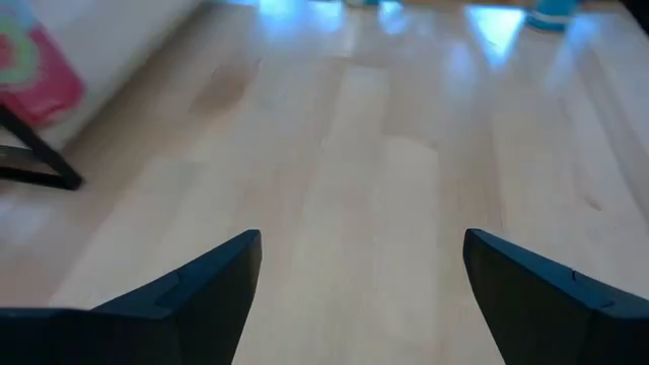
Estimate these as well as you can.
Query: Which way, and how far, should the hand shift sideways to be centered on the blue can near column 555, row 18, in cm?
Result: Right 24.6 cm.
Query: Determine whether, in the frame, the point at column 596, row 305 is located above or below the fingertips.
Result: Below.
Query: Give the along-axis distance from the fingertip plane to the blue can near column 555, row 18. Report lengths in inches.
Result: 12.4 in.
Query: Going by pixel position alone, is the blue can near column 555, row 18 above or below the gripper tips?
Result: Above.
